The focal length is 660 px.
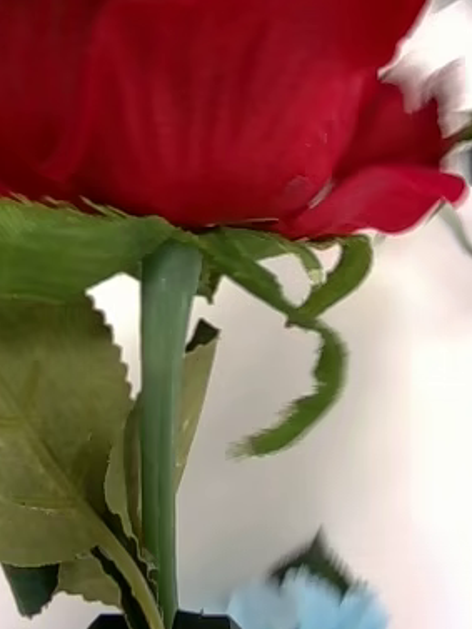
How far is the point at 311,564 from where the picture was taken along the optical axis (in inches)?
15.63

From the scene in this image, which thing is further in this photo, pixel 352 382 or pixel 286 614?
pixel 352 382

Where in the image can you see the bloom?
[154,7]

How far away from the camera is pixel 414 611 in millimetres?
438

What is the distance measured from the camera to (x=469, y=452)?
47.8 cm

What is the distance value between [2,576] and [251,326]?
0.622ft

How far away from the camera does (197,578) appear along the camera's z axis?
14.04 inches

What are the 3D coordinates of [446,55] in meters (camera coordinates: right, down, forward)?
(0.158, -0.196, 0.509)

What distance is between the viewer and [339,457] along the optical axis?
416 millimetres

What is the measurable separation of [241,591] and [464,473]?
19.3cm

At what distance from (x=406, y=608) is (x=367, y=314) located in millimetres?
191

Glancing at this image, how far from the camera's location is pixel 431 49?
500 millimetres

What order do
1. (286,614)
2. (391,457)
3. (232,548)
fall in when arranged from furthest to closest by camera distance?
(391,457) > (232,548) > (286,614)

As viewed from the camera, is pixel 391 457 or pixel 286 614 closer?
pixel 286 614

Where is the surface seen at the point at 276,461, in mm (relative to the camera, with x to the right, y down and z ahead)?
(23, 87, 392)

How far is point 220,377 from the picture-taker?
0.38 m

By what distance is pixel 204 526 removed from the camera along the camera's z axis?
36.1cm

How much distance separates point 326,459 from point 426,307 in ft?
0.44
